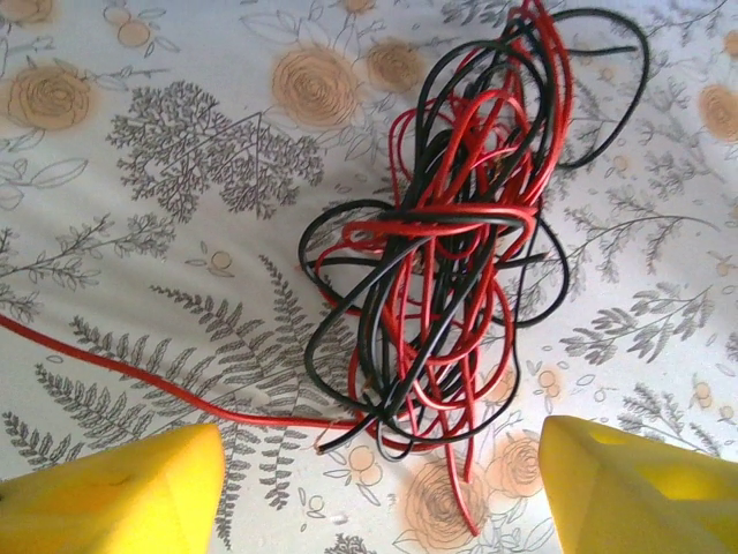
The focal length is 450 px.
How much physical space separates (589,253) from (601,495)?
189 mm

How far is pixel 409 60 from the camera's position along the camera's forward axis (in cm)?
22.3

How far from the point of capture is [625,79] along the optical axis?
263 millimetres

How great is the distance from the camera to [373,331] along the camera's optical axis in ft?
0.535

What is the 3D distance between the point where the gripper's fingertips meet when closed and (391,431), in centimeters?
10.2

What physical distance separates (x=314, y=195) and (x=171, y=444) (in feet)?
0.443

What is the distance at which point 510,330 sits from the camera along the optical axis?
0.635ft

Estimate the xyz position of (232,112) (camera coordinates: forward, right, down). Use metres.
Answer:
(0.193, -0.061, -0.071)

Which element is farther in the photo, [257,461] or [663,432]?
[663,432]

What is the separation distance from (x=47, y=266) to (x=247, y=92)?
0.106 meters

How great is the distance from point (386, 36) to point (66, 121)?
14.7cm

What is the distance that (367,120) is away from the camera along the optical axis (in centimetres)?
21.1

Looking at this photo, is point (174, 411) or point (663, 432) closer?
point (174, 411)

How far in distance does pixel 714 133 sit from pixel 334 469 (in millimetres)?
299

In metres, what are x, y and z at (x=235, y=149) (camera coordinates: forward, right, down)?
(0.191, -0.058, -0.055)

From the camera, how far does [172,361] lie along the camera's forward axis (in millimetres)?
172

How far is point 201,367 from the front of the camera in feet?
0.571

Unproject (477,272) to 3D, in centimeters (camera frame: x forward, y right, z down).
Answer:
(16.3, 3.8, -0.2)

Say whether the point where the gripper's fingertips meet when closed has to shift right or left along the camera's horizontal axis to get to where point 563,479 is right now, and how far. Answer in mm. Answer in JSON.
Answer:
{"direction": "right", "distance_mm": 34}

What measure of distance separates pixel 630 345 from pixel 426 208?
15.6 centimetres

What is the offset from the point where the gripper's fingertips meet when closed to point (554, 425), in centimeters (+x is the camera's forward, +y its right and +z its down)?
(-0.6, 3.4, -0.6)

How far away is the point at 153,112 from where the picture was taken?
18.4 centimetres

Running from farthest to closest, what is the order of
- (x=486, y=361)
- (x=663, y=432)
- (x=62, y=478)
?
(x=663, y=432) > (x=486, y=361) > (x=62, y=478)

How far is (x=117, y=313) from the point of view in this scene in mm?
169

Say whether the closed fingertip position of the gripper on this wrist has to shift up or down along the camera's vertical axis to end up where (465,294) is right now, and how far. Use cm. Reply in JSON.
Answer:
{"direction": "up", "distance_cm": 2.8}

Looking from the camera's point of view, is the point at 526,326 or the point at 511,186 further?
the point at 526,326

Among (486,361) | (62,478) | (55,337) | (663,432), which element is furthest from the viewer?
(663,432)
